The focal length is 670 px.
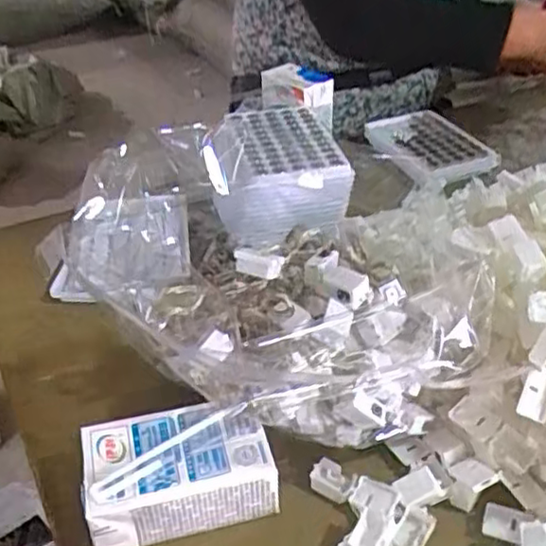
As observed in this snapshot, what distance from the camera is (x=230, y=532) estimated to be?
1.287 feet

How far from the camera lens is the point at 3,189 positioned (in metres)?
1.606

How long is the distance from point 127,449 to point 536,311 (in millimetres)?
253

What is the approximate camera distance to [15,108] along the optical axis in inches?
60.43

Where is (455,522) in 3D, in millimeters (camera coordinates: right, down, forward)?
(108, 148, 392)

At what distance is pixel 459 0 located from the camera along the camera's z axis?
3.361ft

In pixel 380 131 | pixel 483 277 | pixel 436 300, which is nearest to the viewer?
pixel 483 277

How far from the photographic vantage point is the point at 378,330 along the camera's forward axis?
1.315 ft

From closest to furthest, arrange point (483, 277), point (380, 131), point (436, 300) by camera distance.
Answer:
point (483, 277)
point (436, 300)
point (380, 131)

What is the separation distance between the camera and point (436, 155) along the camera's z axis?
2.237 feet

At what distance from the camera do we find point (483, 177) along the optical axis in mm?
686

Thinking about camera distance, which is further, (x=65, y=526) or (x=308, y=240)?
(x=308, y=240)

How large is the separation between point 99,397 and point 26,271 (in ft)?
0.492

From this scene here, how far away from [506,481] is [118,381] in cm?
26.6

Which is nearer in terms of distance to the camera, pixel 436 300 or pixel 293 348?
pixel 293 348

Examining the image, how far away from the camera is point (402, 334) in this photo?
0.421 m

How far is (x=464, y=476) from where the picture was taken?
0.396m

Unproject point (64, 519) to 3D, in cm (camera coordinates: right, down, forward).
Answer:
(-12.2, 14.4, 39.2)

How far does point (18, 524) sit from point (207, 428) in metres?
0.724

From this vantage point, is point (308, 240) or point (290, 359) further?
point (308, 240)

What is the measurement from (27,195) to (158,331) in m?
1.316

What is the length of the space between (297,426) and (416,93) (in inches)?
28.87

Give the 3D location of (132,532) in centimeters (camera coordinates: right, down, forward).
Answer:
(-7.8, 14.5, 37.4)
